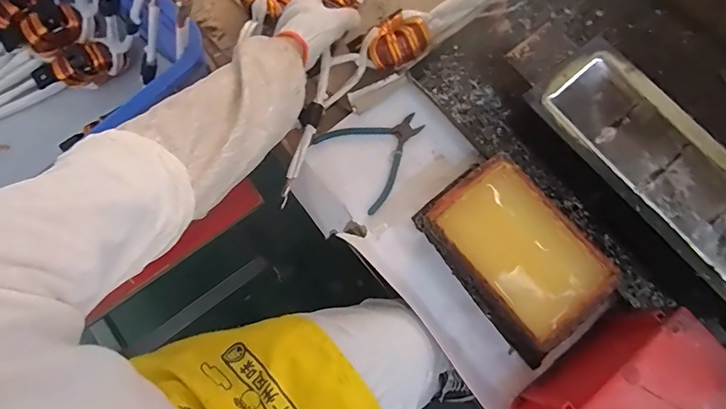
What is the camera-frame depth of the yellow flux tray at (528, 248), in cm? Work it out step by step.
Edges: (455, 181), (577, 328)
Real size across the view ≈ 23.0 cm
Size in the image = √((577 − 455)² + (328 − 181)²) = 191 px
Focal length ≈ 450 px
Distance from the camera = focal length × real size / size in the image = 450 × 23.0 / 191 = 54.2 cm
